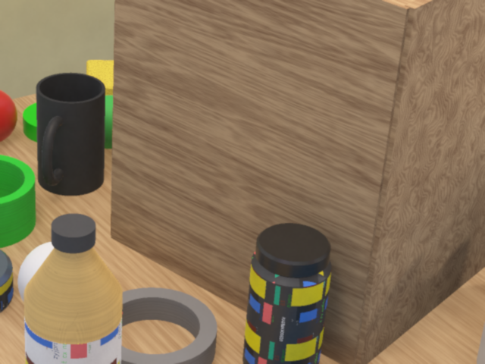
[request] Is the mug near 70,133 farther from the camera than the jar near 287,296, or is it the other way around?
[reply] mug
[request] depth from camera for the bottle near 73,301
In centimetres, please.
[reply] 81.1
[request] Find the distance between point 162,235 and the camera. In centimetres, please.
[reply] 108.4
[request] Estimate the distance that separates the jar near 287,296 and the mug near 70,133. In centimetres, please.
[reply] 34.2
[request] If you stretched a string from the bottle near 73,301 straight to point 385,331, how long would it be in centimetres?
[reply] 30.7
